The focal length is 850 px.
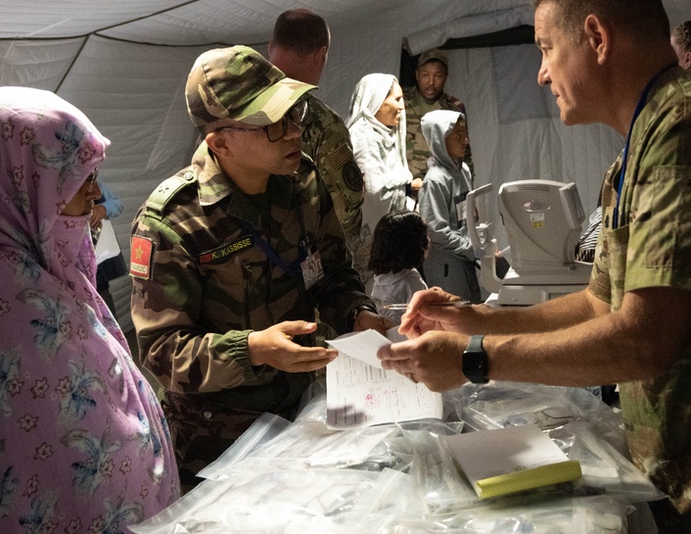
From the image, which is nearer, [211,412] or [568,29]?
[568,29]

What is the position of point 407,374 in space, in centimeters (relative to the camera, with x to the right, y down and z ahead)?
(11, 19, 153)

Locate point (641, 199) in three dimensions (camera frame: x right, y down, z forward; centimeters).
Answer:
(46, -10, 129)

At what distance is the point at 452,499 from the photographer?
4.19 feet

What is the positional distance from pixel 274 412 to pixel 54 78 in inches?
146

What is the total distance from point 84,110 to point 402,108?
2.15m

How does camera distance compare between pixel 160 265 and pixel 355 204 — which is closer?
pixel 160 265

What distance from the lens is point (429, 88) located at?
269 inches

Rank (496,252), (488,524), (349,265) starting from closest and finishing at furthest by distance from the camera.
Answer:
(488,524)
(349,265)
(496,252)

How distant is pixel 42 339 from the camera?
161 centimetres

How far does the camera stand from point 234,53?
6.66 feet

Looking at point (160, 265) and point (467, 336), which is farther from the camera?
point (160, 265)

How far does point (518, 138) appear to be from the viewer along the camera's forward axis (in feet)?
23.3

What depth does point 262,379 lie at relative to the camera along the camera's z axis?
1.97m

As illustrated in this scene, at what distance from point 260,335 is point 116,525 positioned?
1.52ft

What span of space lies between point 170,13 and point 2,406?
4.06 meters

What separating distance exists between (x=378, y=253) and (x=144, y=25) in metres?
2.53

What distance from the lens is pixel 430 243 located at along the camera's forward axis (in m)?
4.89

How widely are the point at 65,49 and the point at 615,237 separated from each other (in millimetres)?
4301

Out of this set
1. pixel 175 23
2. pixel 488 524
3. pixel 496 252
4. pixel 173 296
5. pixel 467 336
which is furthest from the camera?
pixel 175 23

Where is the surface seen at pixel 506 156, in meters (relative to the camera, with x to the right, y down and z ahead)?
(1.38, -0.95, 7.19)

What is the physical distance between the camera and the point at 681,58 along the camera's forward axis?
3.53 metres

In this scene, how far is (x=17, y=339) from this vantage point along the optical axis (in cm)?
159
